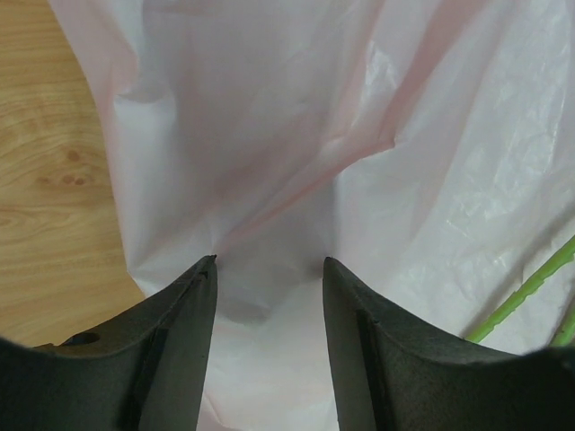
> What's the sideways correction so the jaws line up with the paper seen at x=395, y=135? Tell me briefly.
4.9 cm right.
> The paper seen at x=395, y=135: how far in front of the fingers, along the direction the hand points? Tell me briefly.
4.0 cm ahead.
